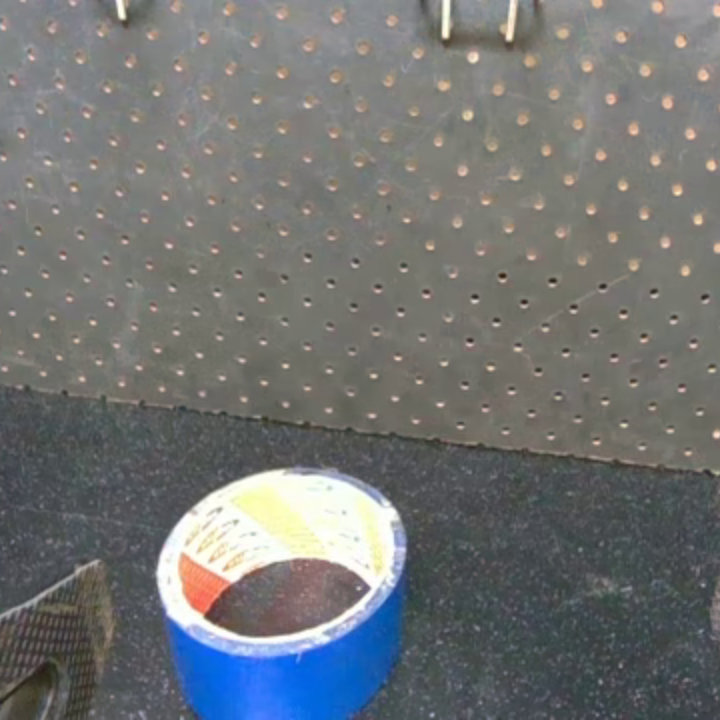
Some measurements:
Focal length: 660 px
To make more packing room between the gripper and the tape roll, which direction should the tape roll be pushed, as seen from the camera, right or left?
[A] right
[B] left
[B] left
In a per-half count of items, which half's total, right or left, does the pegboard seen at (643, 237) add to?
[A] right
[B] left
[A] right
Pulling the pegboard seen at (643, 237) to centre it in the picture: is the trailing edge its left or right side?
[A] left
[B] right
[B] right
